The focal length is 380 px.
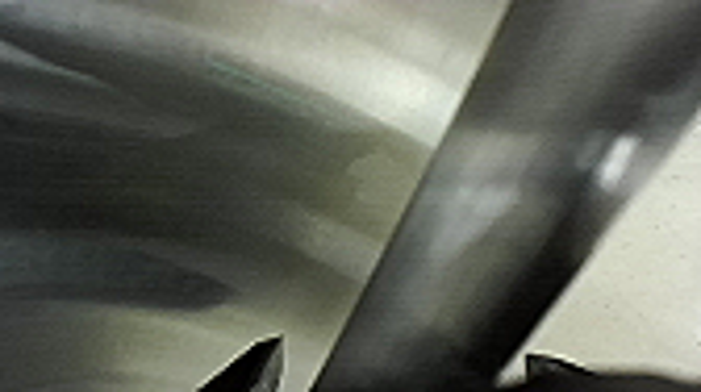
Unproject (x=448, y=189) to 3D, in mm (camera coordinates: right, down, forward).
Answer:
(41, -2, 155)

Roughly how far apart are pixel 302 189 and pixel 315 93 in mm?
38

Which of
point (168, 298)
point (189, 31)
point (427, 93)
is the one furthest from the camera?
point (168, 298)

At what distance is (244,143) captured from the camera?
0.139 metres

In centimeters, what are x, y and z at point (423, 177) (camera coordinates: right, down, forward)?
(3.0, -0.7, 15.4)

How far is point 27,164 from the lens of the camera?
0.434ft

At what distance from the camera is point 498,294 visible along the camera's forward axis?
0.151 metres

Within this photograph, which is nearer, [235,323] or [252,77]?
[252,77]

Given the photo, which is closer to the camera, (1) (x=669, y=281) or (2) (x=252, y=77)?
(2) (x=252, y=77)

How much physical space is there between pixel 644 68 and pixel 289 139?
13.6cm

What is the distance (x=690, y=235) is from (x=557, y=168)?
0.650 meters

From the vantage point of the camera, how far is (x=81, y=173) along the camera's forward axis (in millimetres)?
136

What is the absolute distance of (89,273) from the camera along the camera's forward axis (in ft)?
0.513

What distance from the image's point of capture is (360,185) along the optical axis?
0.152 m

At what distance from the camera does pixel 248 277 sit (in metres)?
0.167

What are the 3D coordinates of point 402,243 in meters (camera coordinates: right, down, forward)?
(0.023, 0.021, 0.163)

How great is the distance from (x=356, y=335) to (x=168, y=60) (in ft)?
0.459

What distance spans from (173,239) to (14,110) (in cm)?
6.7

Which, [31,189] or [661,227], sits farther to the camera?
[661,227]

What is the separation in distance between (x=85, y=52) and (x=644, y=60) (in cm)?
19.6

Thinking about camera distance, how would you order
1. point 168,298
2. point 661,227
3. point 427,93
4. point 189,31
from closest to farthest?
1. point 189,31
2. point 427,93
3. point 168,298
4. point 661,227

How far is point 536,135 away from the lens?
0.496 ft

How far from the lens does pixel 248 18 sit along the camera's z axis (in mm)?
123
